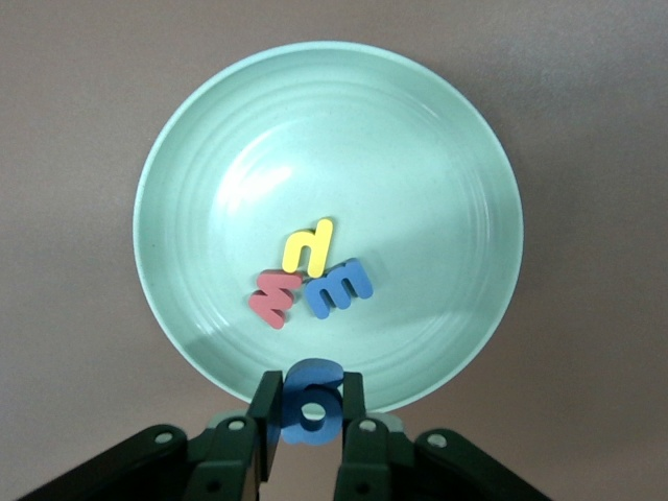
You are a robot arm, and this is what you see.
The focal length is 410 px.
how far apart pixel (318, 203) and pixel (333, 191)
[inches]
roughly 0.4 inches
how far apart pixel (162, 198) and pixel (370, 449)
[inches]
roughly 6.5 inches
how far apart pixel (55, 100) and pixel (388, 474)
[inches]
roughly 9.6 inches
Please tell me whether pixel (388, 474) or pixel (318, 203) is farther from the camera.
I think pixel (318, 203).
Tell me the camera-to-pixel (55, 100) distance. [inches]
Roughly 8.4 inches.
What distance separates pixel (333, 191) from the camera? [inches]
The camera is 8.7 inches from pixel (333, 191).
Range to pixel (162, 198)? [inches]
Roughly 8.3 inches from the viewpoint.
